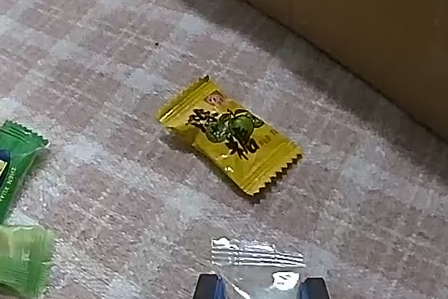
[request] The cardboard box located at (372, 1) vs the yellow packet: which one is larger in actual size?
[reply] cardboard box
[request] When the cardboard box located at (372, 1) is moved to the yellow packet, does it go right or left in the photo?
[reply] left
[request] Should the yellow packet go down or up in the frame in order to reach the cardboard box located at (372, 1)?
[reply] up
